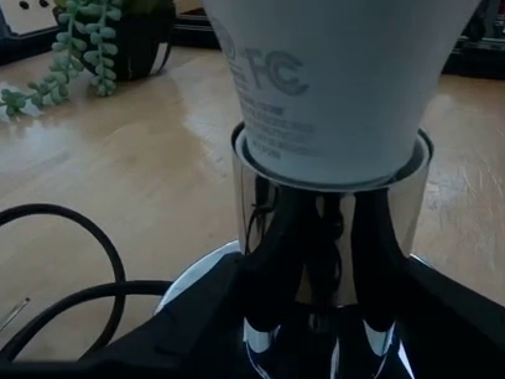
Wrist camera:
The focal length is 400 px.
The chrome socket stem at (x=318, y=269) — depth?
Its depth is about 8.2 centimetres.
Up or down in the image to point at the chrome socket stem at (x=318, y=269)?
It has to go up to point at the chrome socket stem at (x=318, y=269).
